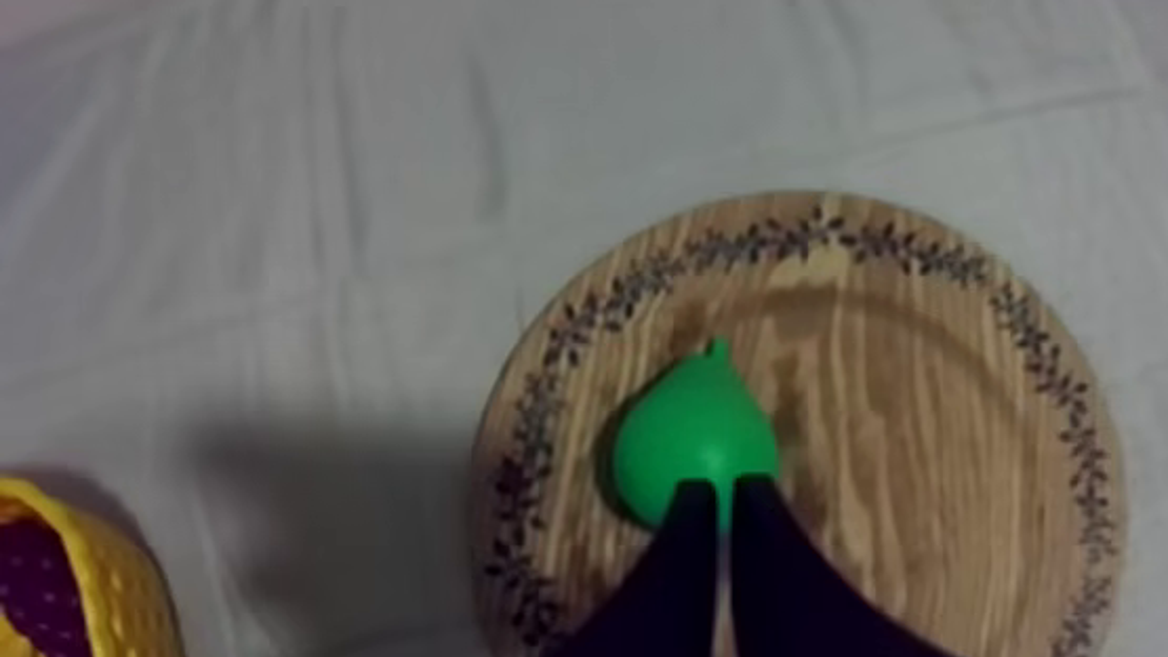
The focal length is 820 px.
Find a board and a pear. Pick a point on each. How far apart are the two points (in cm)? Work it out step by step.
Board: at (950, 443), depth ≈ 39.8 cm
Pear: at (687, 432), depth ≈ 35.0 cm
Difference across the image ≈ 13.4 cm
Depth difference = 39.8 - 35.0 = 4.8 cm
Straight-line distance = √(difference across the image² + depth difference²) = √(13.4² + 4.8²) = 14.2 cm
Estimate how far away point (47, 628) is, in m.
0.278
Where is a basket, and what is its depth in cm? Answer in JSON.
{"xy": [97, 596], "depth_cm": 22.9}
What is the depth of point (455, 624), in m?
0.352
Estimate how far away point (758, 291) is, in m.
0.414
